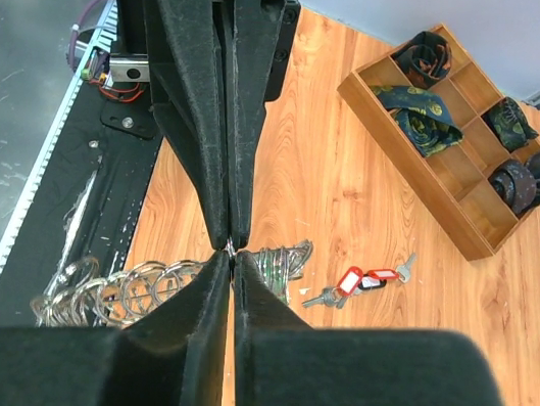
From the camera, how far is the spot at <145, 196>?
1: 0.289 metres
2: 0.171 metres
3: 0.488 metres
3
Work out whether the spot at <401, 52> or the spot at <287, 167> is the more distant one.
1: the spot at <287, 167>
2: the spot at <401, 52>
2
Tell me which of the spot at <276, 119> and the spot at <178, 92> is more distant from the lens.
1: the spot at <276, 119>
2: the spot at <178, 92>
1
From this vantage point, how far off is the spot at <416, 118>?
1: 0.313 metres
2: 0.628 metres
2
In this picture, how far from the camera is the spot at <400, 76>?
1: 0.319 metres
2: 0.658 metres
2
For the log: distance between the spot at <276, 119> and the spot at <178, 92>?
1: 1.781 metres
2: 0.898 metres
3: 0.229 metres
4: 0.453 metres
4
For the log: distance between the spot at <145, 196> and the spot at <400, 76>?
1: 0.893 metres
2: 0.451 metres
2
